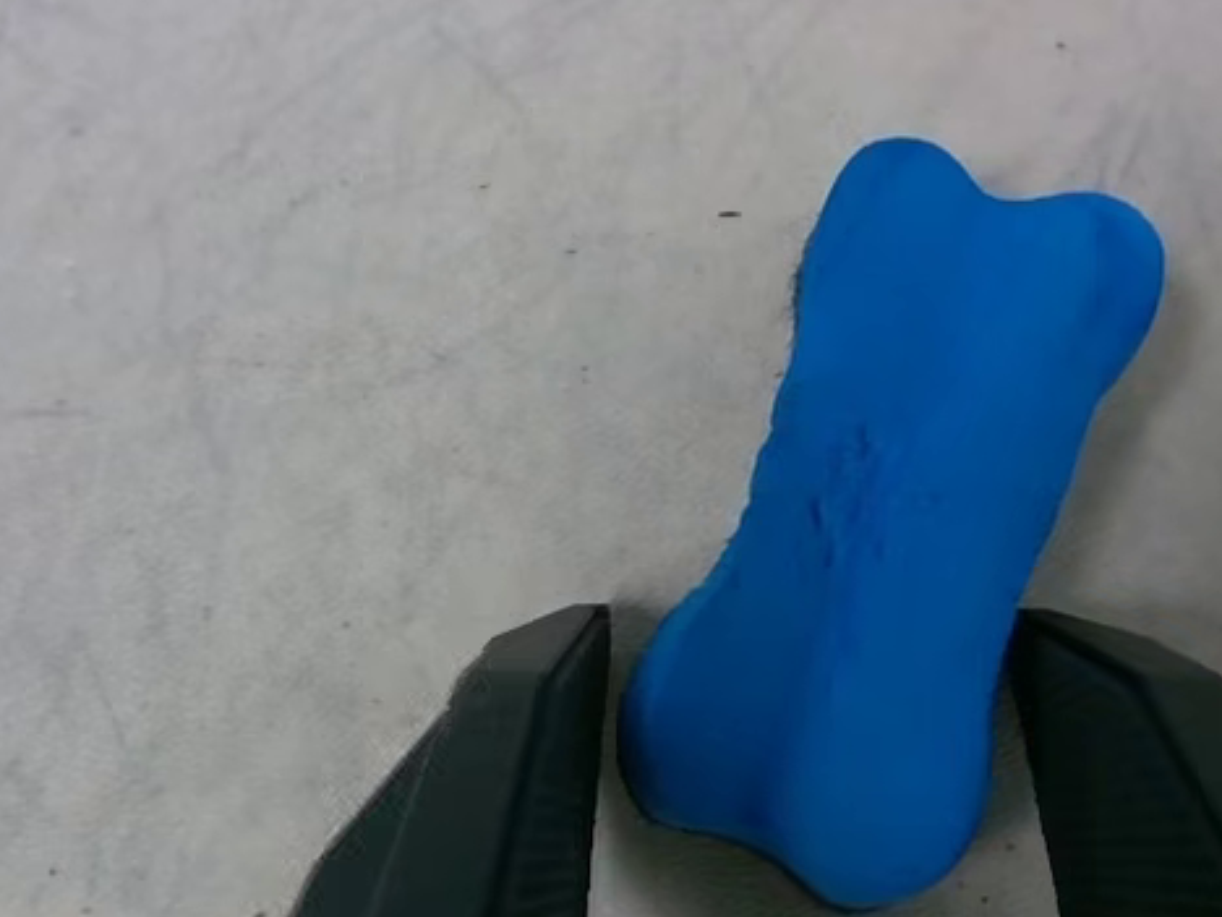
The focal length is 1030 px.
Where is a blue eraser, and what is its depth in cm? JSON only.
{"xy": [813, 696], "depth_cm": 8.9}
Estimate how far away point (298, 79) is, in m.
0.14
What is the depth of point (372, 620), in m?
0.11
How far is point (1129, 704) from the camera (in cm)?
7.6
